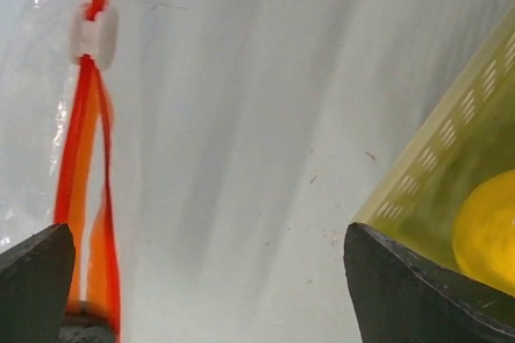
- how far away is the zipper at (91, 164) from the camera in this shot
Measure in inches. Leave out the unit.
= 6.0
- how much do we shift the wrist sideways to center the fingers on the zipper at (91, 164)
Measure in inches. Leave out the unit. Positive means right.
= -1.4
